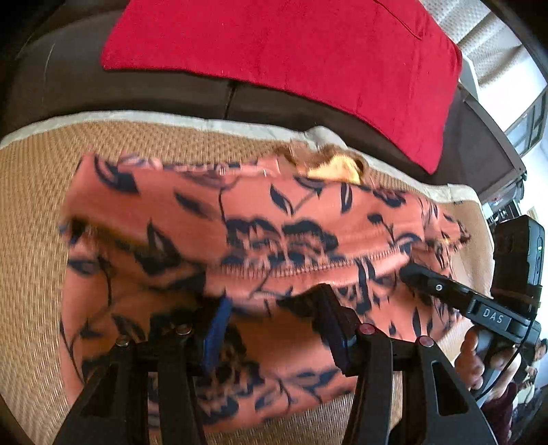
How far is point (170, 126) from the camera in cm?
21.7

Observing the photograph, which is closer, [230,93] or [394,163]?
[230,93]

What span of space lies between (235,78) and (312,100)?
0.150 metres

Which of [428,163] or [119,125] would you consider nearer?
[119,125]

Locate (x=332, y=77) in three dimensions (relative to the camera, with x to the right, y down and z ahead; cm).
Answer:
(11.2, -29.4, 30.7)

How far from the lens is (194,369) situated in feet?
0.201

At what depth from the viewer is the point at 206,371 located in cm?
6.2

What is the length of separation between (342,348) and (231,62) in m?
0.376

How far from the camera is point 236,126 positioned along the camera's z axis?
28.9 centimetres

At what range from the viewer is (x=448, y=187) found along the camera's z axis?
1.726ft

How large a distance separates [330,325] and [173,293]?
0.274ft

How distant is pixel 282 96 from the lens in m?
0.320

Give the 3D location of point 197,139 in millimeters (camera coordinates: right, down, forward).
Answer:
(-89, -112, 221)

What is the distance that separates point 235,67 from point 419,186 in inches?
22.05

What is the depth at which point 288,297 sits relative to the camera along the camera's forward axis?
0.385ft

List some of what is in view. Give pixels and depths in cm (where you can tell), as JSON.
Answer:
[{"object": "dark sofa", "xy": [69, 75]}, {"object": "red cushion", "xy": [291, 58], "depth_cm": 26.9}, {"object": "woven mat", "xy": [31, 240]}]

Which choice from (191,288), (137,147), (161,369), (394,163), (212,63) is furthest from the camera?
(394,163)

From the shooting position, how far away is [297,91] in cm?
31.4
